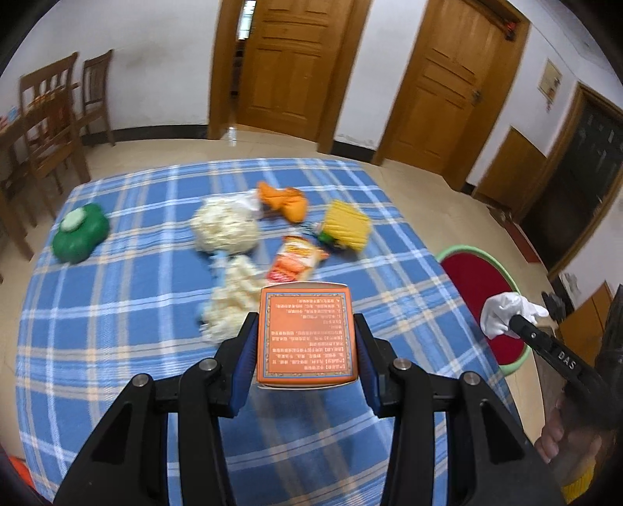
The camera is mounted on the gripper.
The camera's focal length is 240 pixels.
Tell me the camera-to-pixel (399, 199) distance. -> roughly 60.1 in
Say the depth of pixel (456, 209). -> roughly 65.5 in
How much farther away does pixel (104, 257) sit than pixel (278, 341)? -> roughly 4.2 in
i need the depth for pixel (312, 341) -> roughly 3.8 in
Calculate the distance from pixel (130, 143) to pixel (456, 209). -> roughly 111.4 in
